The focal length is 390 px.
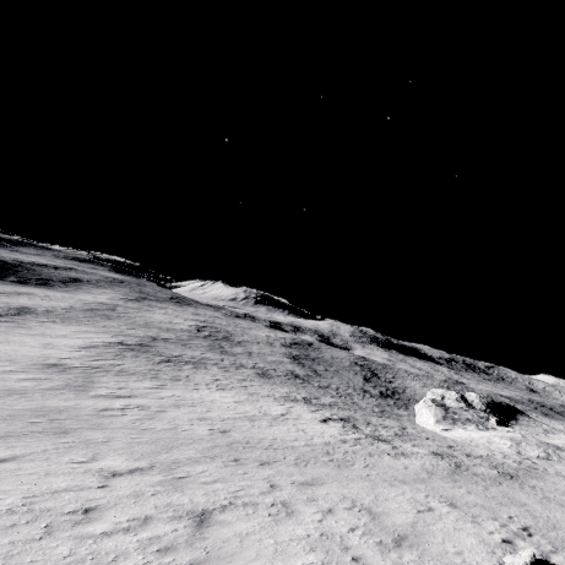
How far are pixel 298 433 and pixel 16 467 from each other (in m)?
12.6

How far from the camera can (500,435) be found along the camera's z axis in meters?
31.3

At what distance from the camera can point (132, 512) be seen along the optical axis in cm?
767

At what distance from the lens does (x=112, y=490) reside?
28.6 feet

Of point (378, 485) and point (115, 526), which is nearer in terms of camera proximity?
point (115, 526)

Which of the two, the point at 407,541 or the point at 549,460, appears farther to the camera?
the point at 549,460

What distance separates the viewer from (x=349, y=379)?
66782 millimetres

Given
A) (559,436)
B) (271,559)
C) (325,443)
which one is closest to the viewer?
(271,559)

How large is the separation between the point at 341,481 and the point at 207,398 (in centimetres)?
1789

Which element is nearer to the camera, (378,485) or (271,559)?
(271,559)

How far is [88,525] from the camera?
698cm

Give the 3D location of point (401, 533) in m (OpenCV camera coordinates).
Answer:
(2.62, 5.58, 7.82)

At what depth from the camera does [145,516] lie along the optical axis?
7.55 m

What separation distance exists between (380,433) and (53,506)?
21328 mm

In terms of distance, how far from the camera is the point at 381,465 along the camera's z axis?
14524mm

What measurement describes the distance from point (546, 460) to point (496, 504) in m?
22.6

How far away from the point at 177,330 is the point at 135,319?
28.1 ft

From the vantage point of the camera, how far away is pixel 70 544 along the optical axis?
6239mm

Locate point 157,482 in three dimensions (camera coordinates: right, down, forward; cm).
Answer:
(-307, 505, 961)

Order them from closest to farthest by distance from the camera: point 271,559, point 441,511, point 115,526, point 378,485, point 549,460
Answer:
point 271,559
point 115,526
point 441,511
point 378,485
point 549,460

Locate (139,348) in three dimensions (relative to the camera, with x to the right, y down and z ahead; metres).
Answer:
(-18.14, 9.06, 52.00)

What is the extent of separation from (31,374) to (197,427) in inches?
687

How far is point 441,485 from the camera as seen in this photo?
12348 millimetres
